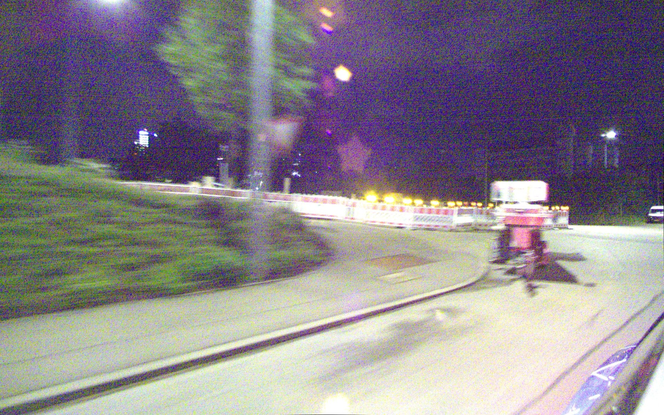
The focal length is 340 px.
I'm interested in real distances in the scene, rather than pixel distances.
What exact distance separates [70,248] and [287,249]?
3.92 metres

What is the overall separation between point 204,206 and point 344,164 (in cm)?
3023

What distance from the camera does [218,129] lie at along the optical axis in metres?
10.5

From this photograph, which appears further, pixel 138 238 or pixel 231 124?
pixel 231 124

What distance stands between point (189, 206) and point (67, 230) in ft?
8.48

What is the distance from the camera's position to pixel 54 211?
7104mm

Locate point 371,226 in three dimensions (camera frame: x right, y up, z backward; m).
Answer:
(1.77, -0.88, -13.78)

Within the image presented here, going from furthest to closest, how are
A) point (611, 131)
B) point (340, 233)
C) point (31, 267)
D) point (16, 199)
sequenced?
point (611, 131) > point (340, 233) > point (16, 199) > point (31, 267)

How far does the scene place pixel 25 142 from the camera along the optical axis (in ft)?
30.6

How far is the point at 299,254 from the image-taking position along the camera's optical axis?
7.63 m

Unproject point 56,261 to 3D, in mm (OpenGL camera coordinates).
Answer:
(-4505, -938, -5712)

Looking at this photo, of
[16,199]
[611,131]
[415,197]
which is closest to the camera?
[16,199]

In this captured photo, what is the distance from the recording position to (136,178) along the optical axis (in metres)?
78.5

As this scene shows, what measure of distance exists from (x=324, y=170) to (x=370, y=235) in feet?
76.6

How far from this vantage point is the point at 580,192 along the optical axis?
4416 cm

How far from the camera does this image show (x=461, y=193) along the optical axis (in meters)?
37.0

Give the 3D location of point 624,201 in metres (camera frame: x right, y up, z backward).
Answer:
(42.84, 0.33, -49.60)

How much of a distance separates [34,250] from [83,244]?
759 mm

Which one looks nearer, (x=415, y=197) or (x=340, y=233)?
(x=340, y=233)

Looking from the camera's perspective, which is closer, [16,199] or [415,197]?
[16,199]

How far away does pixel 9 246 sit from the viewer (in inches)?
226

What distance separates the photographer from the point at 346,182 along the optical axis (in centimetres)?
3560

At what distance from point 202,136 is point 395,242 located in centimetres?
5255
